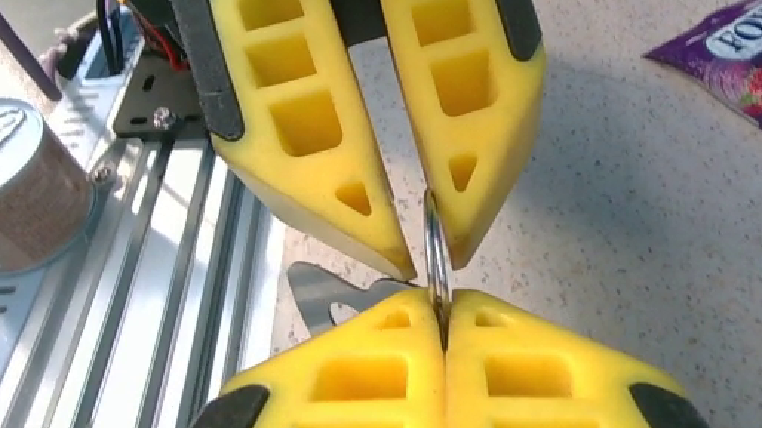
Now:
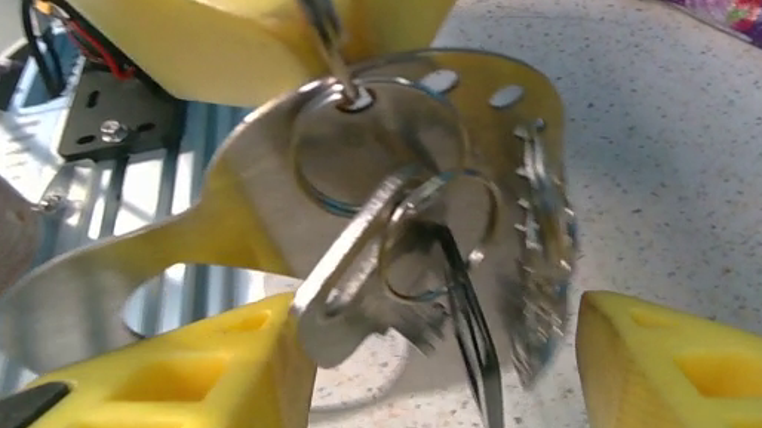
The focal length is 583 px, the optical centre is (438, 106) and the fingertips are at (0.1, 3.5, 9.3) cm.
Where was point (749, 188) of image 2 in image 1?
[729, 267]
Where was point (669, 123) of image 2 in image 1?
[667, 192]
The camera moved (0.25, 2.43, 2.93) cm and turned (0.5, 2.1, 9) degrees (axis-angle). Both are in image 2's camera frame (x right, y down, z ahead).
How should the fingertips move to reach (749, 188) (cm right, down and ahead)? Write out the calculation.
Match in image 1: (729, 267)
Lens distortion: small
Without the rotation = (729, 267) rotated by (-0.5, -2.1, -9) degrees = (725, 224)
Shift in y = 224 − 188 = 36 px
Pixels from centre = 224 − 106 = 118 px
Depth = (focal length × move down − pixels from centre × move ahead) ÷ shift = (583 × 2.43 − 118 × 2.93) ÷ 36 = (1416.69 − 345.74) ÷ 36 = 1070.95 ÷ 36 = 29.7 cm
Right of the camera ≈ 16.0 cm
Down from the camera ≈ 4.2 cm
Offset = (right, down, depth) − fingertips = (16.0, 4.2, 29.7) − (0.1, 3.5, 9.3) = (15.9, 0.7, 20.4) cm
Between the fingers? no
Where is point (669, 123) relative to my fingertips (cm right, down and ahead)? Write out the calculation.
Match in image 1: (667, 192)
Lens distortion: small
Without the rotation = (667, 192) rotated by (-0.5, -2.1, -9) degrees = (654, 161)
Shift in y = 161 − 123 = 38 px
Pixels from centre = 161 − 106 = 55 px
Depth = (focal length × move down − pixels from centre × move ahead) ÷ shift = (583 × 2.43 − 55 × 2.93) ÷ 38 = (1416.69 − 161.15) ÷ 38 = 1255.54 ÷ 38 = 33.0 cm
Right of the camera = (x − centre x) × depth ÷ focal length = (669 − 438) × 33.0 ÷ 583 = 13.1 cm
Down from the camera = (y − centre y) × depth ÷ focal length = (123 − 106) × 33.0 ÷ 583 = 1.0 cm
Offset = (right, down, depth) − fingertips = (13.1, 1.0, 33.0) − (0.1, 3.5, 9.3) = (13.0, -2.5, 23.7) cm
Between the fingers? no
